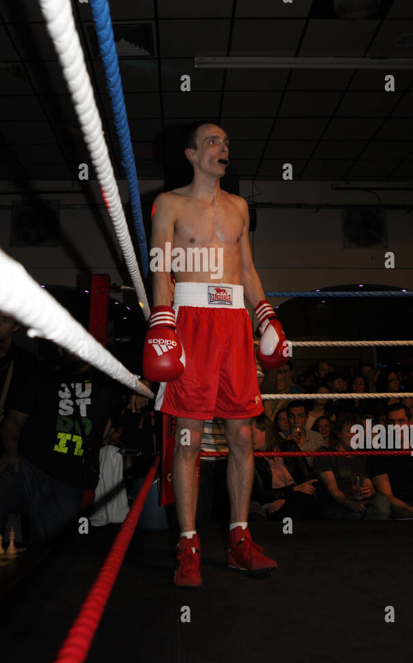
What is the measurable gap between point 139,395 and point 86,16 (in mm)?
2484

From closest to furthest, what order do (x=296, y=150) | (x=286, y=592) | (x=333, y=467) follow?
(x=286, y=592) < (x=333, y=467) < (x=296, y=150)

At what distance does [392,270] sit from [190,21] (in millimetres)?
3766

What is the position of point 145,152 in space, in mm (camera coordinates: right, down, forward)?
(-599, -1775, 5366)

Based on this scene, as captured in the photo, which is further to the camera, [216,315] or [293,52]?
[293,52]

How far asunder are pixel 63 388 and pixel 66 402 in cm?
7

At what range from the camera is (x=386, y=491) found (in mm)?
2687

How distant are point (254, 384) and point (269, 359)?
0.11m

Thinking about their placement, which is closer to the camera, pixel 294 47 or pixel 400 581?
pixel 400 581

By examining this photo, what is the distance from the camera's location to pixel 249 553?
1.57 meters

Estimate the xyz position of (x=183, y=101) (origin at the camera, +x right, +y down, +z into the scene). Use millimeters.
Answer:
(-192, -1911, 4493)

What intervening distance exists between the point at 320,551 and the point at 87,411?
1.21 m

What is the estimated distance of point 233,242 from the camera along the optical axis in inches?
71.1

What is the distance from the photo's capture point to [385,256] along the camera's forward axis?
622 cm

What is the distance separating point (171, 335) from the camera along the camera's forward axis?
1.50 m

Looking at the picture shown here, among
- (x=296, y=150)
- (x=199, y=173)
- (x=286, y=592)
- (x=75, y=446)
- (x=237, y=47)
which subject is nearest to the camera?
(x=286, y=592)

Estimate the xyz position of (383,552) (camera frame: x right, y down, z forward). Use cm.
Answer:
(55, 68, 180)

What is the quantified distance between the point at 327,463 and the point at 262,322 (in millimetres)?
1263

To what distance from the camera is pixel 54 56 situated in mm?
3813

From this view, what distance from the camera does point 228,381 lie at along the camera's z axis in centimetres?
170

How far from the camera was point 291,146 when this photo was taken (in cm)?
532

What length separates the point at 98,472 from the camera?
8.09 ft

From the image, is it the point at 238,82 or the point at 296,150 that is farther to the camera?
the point at 296,150
